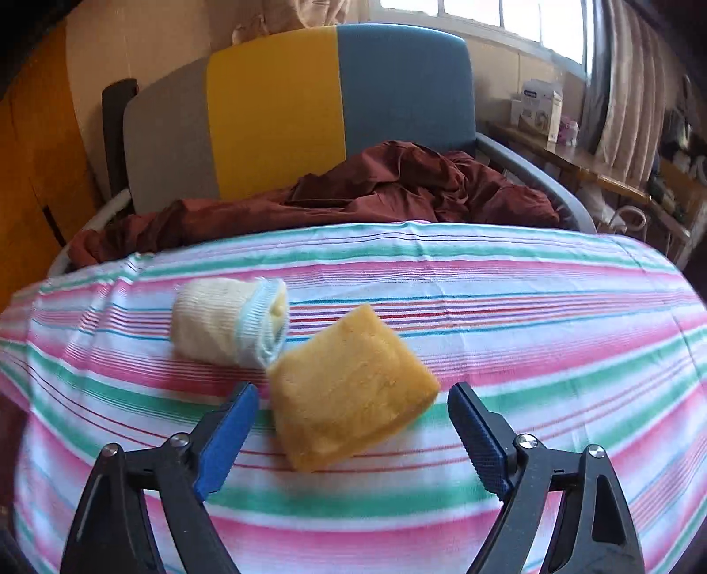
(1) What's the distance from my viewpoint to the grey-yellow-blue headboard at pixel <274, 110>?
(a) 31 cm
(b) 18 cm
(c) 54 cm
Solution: c
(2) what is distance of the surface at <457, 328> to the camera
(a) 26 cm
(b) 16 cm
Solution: b
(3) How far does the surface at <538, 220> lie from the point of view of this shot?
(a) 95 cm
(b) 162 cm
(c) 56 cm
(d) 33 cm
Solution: d
